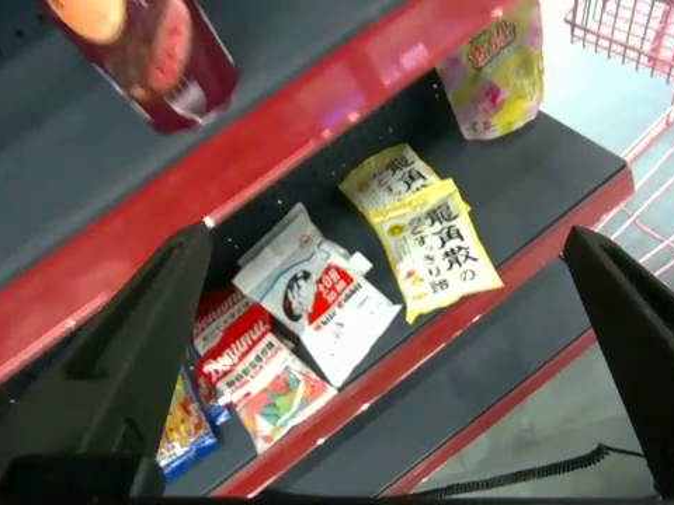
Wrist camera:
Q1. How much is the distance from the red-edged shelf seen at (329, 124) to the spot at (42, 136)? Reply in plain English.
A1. Somewhere around 21.8 cm.

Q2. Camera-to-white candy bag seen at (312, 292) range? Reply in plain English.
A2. Depth: 64.2 cm.

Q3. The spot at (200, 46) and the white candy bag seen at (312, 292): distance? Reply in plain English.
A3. It's about 42.4 cm.

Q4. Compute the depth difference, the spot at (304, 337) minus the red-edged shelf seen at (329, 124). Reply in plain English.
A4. Just about 33.6 cm.

